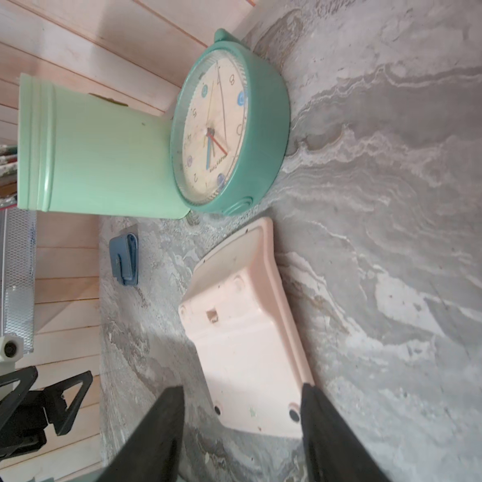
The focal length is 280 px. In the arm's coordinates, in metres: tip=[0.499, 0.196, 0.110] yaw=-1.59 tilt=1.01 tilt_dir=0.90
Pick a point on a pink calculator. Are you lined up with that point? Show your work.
Pink calculator: pixel (241, 332)
Where the gripper would land if lowered vertically: (378, 349)
Gap right in the picture ≈ -0.089 m
Gap up in the picture ≈ -0.004 m
Picture right, in the arm's axes = (cos(yaw), sin(yaw)) = (cos(-1.59), sin(-1.59)) = (-0.019, -1.000)
Picture up, in the arm's axes = (-sin(yaw), cos(yaw)) = (1.000, -0.019)
Move = gap right × picture right + gap up × picture up = -0.089 × (-0.019, -1.000) + (-0.004) × (1.000, -0.019) = (-0.002, 0.089) m
New position = tip + move = (0.499, 0.196) + (-0.002, 0.089) = (0.497, 0.285) m
Length of the move = √((-0.002)² + 0.089²) = 0.089 m
Lined up (within 0.02 m)? 0.089 ≥ 0.02, so no
